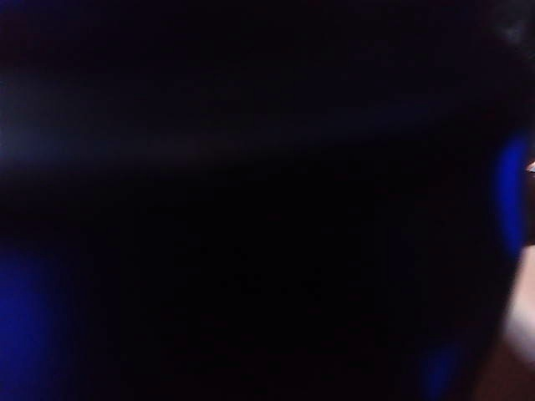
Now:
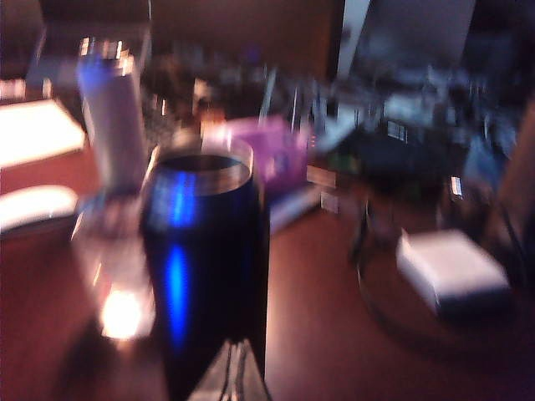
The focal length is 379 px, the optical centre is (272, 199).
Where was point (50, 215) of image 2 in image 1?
out of view
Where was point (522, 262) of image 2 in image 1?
out of view
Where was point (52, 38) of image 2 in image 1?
out of view
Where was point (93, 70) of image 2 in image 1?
out of view
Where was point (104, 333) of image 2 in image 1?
out of view
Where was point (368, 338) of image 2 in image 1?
out of view
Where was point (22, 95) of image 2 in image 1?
out of view
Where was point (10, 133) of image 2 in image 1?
out of view
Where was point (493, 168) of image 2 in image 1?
out of view
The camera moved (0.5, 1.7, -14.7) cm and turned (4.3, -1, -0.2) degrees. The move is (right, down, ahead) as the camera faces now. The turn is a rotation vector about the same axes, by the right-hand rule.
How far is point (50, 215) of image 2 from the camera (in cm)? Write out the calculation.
In image 1: out of view, so can't triangulate
Estimated depth ≈ 48.6 cm
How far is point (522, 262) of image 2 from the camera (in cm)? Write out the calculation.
In image 1: out of view, so can't triangulate
Estimated depth ≈ 39.2 cm
